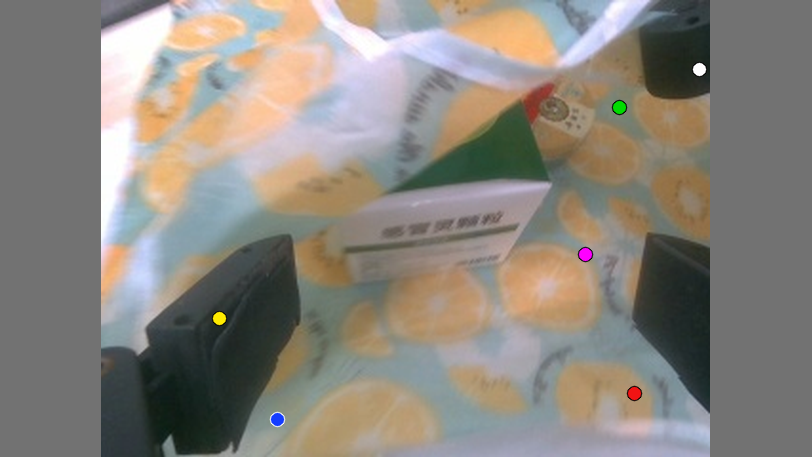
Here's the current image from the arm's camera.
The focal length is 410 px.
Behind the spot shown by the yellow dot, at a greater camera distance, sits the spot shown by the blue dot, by 10 cm.
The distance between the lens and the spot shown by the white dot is 12 cm.
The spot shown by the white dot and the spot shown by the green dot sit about 15 cm from each other.
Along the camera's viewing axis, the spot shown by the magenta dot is 20 cm out.
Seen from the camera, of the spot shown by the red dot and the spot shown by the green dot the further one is the spot shown by the green dot.
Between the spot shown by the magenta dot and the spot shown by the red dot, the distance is 7 cm.
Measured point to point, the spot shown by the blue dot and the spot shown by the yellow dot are 12 cm apart.
